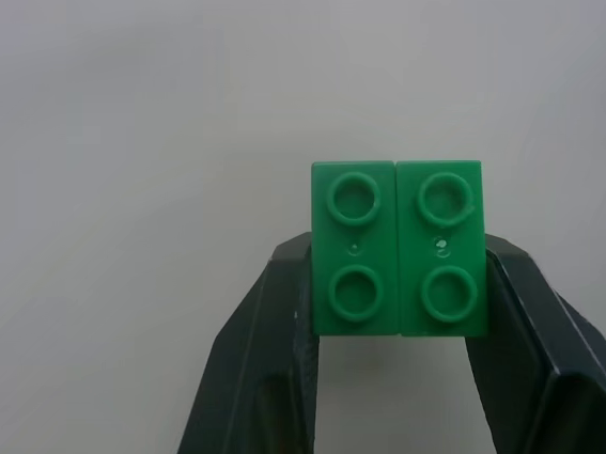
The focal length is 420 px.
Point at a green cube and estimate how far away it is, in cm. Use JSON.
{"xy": [355, 280], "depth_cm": 7.8}
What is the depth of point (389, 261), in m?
0.078
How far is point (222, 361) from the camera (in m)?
0.062
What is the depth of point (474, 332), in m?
0.075
